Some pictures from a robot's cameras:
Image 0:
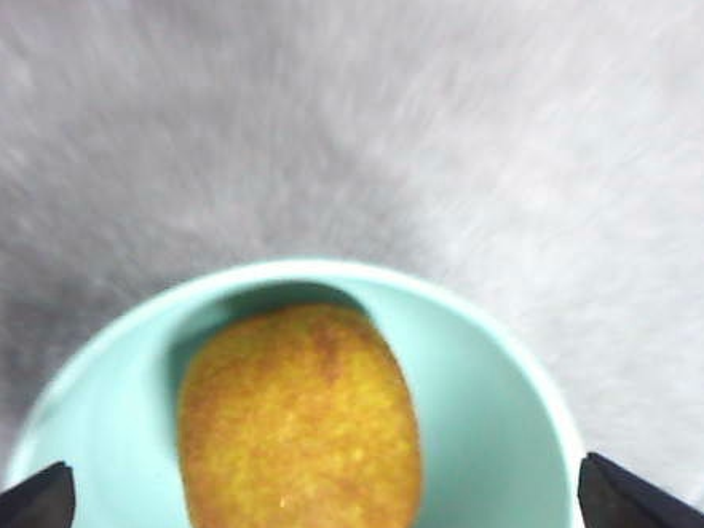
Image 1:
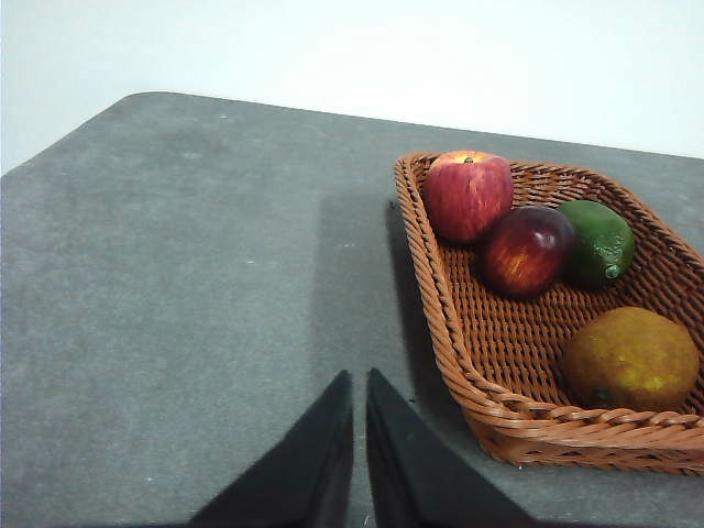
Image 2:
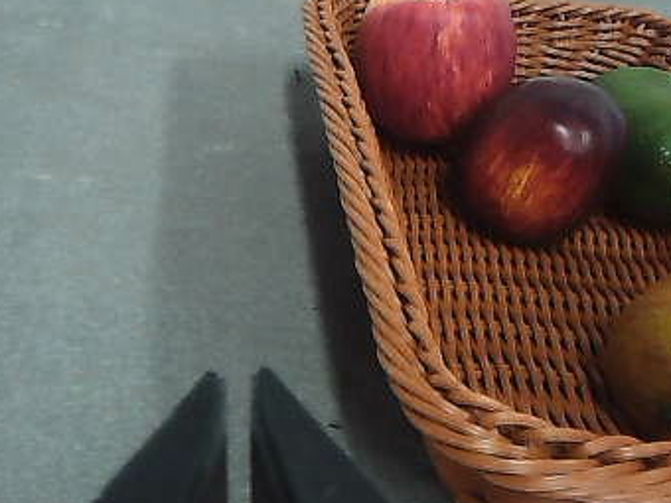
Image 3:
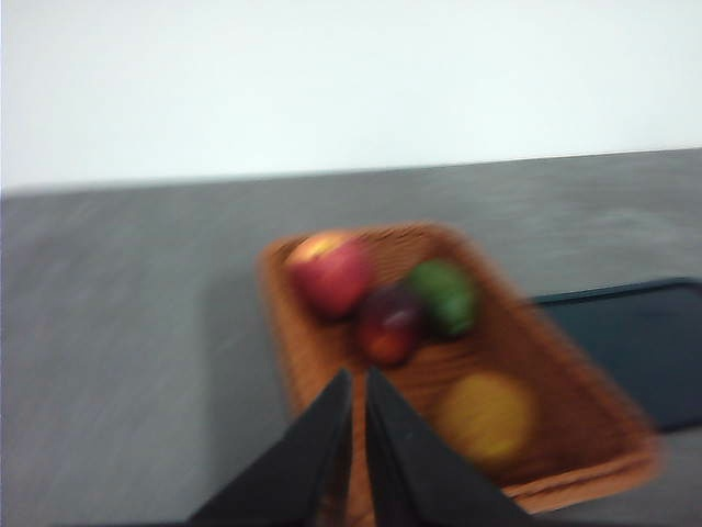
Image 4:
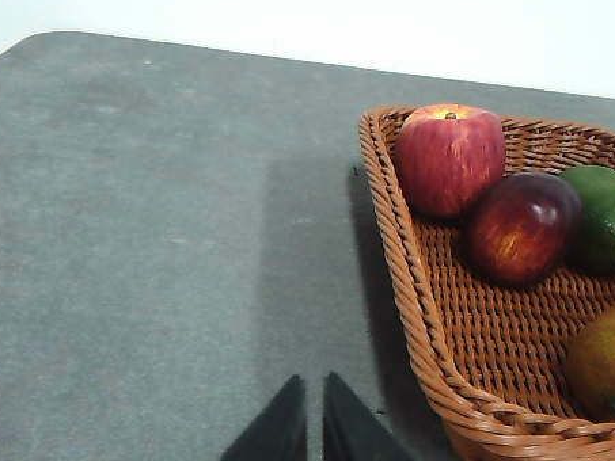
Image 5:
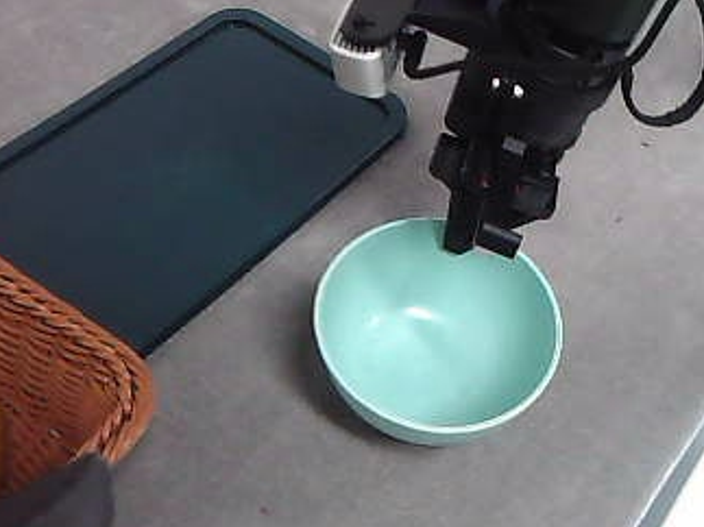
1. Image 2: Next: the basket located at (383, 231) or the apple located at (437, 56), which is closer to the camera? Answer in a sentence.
The basket is closer to the camera.
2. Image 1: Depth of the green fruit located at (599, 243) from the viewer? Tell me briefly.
Estimated at 350 mm.
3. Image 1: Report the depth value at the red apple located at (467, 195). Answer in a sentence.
The red apple located at (467, 195) sits about 370 mm away.
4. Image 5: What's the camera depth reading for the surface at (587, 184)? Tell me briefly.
623 mm from the camera.
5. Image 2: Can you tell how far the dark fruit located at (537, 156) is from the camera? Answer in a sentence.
It's roughly 336 mm from the lens.
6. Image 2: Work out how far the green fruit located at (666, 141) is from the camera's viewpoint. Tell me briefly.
Roughly 364 mm.
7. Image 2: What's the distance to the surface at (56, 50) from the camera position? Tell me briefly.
Somewhere near 460 mm.
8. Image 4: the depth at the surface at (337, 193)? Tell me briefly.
Somewhere near 454 mm.
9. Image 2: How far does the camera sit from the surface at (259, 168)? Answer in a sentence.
It's 400 mm away.
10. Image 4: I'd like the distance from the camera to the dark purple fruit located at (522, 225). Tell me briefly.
Close to 326 mm.
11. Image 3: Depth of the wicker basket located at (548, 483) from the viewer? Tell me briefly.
About 260 mm.
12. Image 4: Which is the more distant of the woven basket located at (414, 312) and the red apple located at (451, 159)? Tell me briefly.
Farther: the red apple
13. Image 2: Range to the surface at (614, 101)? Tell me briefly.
Approximately 379 mm.
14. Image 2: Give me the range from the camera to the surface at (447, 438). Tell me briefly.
Somewhere near 209 mm.
